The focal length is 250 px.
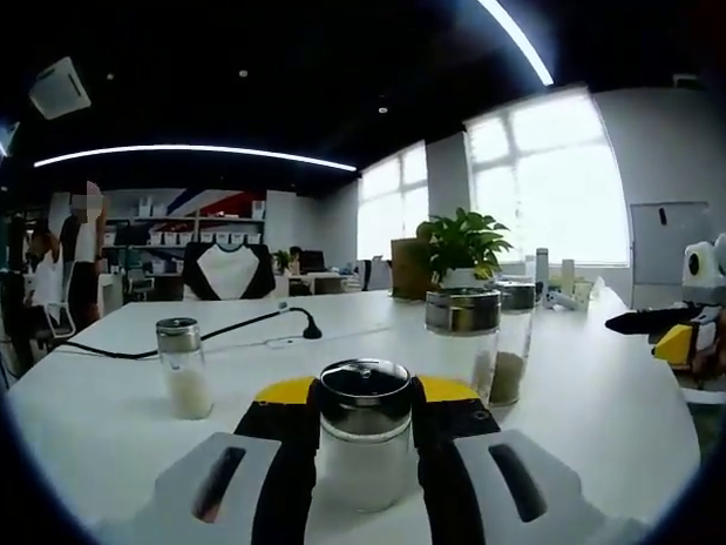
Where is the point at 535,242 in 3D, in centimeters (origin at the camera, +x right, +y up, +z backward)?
(161.7, 27.8, -192.2)

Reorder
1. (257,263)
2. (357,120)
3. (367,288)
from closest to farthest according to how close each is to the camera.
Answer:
1. (257,263)
2. (367,288)
3. (357,120)

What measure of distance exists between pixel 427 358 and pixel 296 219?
4.96 meters

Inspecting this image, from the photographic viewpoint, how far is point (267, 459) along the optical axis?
4.8cm

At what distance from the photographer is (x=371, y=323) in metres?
0.58

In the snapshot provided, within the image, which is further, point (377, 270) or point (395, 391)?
point (377, 270)

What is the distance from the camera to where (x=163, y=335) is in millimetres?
154

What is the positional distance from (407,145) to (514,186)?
1.72 meters

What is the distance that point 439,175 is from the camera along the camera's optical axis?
2.79m

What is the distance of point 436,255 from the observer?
0.93 metres

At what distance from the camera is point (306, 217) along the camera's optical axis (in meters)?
5.06

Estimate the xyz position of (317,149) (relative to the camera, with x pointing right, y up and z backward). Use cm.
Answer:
(-71.3, 188.4, -346.8)

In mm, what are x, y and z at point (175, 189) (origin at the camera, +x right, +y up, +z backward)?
(-3592, 1559, -3560)

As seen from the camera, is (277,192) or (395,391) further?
(277,192)

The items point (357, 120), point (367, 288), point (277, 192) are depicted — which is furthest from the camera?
point (277, 192)

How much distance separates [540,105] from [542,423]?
9.315 ft

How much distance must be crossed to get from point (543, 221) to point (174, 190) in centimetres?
565.6

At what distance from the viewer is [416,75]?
6.085 ft

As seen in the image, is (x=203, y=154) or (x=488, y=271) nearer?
(x=488, y=271)

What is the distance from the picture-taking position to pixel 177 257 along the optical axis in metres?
3.65

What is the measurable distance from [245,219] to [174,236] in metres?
1.49

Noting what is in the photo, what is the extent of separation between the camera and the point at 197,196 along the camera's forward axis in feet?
12.57

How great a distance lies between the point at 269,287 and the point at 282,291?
160.5cm
